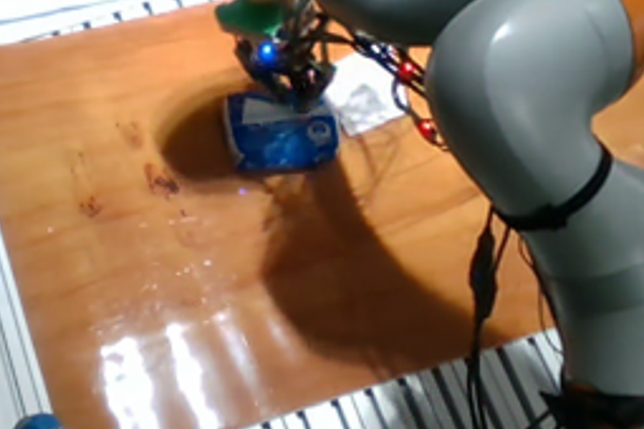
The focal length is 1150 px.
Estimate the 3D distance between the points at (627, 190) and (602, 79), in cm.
9.2
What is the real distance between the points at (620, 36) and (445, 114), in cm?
15.0
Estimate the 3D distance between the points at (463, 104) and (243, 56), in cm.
60.1
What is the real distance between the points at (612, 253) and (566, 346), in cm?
10.6
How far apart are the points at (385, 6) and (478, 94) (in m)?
0.174
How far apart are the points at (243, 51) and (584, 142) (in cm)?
62.9
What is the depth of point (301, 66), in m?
1.415
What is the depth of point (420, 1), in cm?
101.6
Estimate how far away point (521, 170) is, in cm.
90.4
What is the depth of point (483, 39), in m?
0.893
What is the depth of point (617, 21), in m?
0.909
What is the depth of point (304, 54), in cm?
138.8
